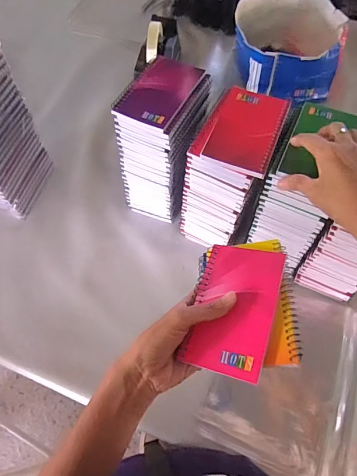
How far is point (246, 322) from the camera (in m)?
0.357
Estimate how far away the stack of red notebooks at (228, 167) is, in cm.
55.8
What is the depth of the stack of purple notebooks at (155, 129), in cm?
58.8
